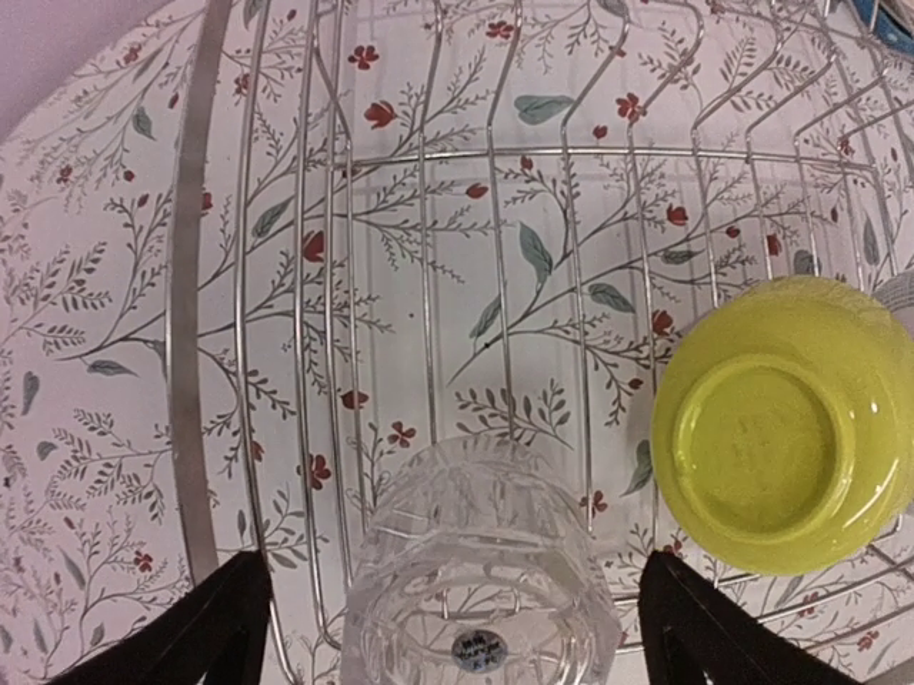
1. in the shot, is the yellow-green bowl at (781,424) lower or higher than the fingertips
Higher.
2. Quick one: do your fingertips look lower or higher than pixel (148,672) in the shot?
Higher.
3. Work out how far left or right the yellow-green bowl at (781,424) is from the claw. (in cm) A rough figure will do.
9cm right.
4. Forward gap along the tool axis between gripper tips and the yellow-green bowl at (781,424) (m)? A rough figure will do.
0.03m.
